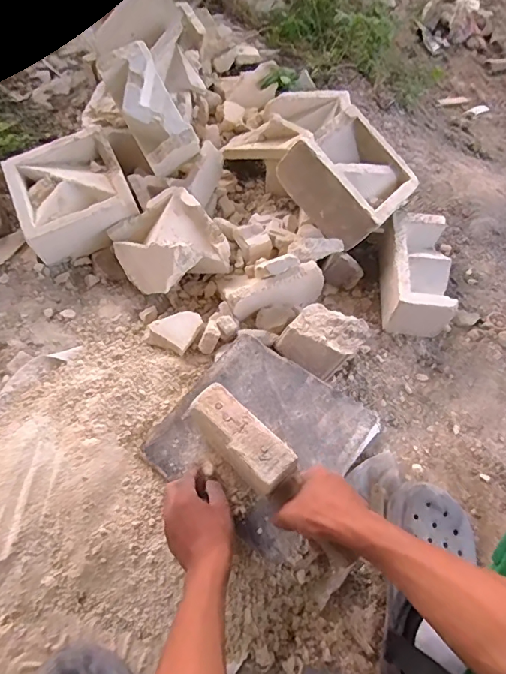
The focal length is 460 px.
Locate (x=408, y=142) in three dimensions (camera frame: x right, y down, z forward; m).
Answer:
(0.357, -0.449, 1.068)

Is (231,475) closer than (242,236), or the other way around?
(231,475)

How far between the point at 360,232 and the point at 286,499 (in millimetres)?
486

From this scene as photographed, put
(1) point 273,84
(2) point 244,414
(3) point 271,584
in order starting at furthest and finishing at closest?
(1) point 273,84, (3) point 271,584, (2) point 244,414

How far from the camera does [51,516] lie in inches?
22.91

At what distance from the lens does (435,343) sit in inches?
32.73

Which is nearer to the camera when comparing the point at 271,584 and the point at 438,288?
the point at 271,584

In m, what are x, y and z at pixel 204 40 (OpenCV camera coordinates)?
(-0.109, -0.671, 1.046)

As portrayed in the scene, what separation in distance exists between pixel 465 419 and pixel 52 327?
704mm

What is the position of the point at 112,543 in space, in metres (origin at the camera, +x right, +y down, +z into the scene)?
(-0.175, 0.259, 0.579)

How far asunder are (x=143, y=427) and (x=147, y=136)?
0.528 meters

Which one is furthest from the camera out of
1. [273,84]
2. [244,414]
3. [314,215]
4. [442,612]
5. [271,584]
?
[273,84]

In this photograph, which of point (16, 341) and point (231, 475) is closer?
point (231, 475)

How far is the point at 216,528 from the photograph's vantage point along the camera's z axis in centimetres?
51.4

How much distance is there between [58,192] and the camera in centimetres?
82.1

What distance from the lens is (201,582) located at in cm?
44.1

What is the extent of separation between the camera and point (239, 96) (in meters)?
1.060

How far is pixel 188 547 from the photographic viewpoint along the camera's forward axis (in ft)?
1.654

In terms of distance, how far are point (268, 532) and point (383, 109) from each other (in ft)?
3.268

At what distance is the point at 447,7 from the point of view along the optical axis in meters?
1.681

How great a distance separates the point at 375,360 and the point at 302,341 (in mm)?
154

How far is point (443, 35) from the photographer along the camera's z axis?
165.4 cm

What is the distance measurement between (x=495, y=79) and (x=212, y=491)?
1.718m
